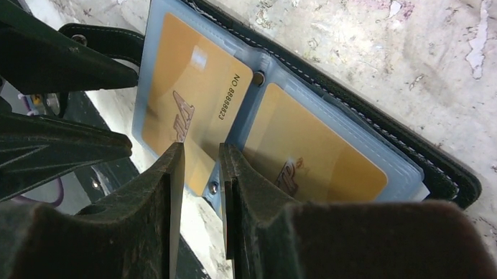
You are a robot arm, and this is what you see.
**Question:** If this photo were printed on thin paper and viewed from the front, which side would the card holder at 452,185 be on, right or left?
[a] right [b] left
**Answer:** a

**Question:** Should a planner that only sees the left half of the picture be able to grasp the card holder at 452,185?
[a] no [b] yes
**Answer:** a

